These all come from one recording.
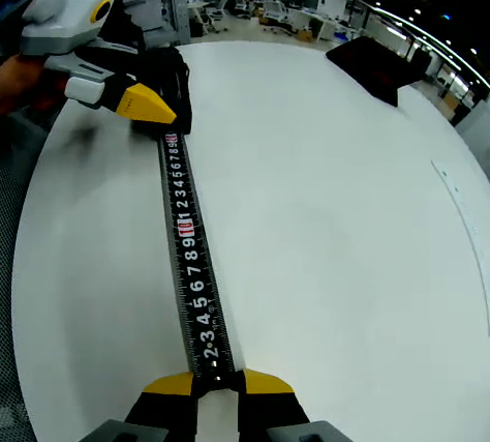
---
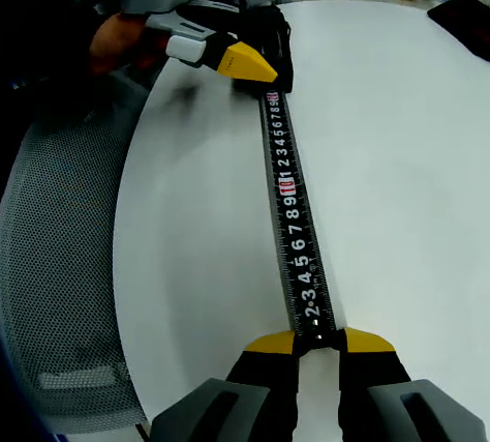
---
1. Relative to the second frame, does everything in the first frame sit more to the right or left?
Left.
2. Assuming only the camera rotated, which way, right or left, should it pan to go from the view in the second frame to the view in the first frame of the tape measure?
Right.
